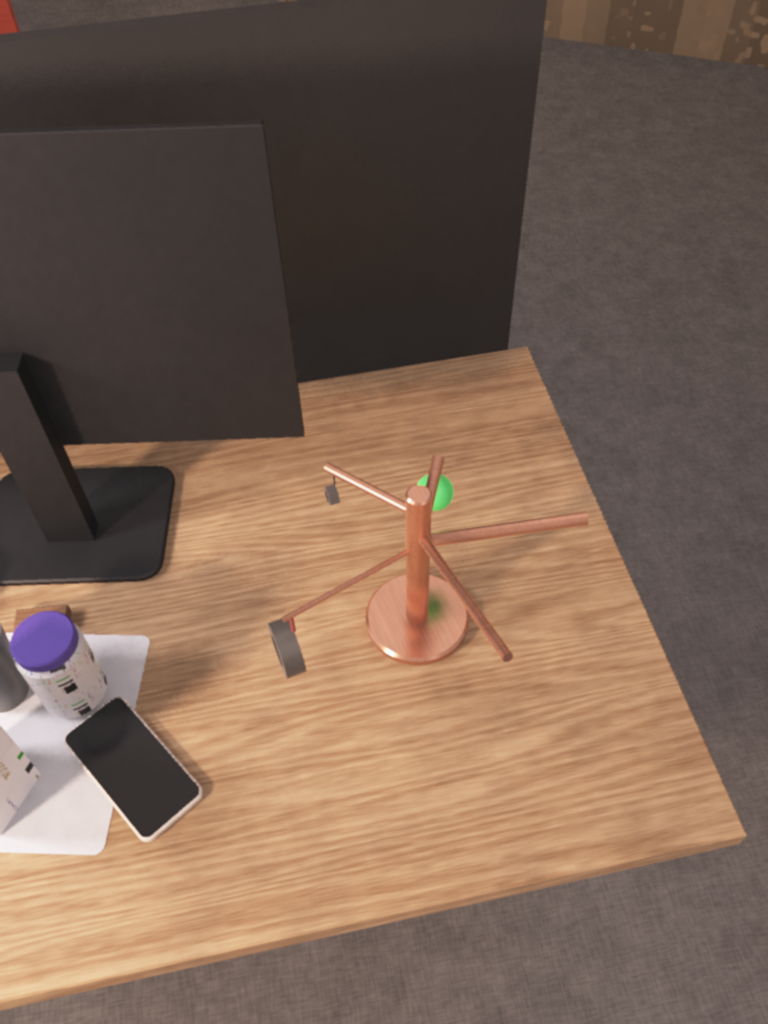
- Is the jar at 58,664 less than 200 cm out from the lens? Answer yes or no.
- yes
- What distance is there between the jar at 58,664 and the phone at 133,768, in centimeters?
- 12.9 cm
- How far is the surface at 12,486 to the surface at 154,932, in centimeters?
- 57.1 cm
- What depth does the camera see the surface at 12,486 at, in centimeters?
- 112.3 cm
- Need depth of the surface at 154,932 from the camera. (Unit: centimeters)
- 81.3 cm
